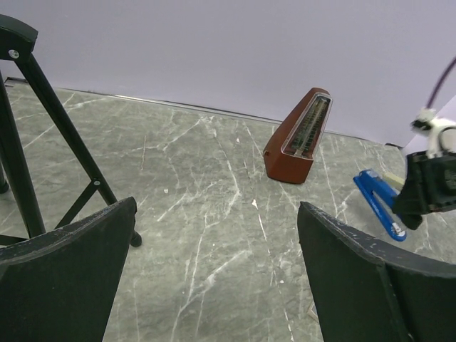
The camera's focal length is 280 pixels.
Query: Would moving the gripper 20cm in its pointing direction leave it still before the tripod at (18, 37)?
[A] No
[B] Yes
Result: A
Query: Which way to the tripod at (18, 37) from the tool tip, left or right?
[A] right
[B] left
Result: B
